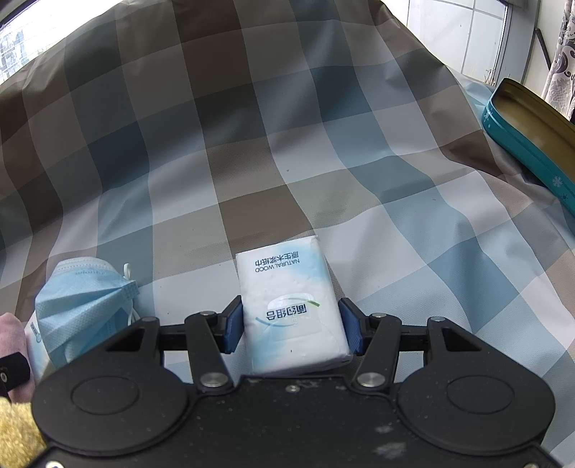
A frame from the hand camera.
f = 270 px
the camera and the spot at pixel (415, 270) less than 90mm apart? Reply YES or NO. NO
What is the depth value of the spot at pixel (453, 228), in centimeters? ~19cm
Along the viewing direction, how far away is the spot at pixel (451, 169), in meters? ~0.24m
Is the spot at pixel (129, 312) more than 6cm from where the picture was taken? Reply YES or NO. YES
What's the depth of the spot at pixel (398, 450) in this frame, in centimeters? ~3cm
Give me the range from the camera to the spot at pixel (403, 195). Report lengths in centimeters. ~22cm
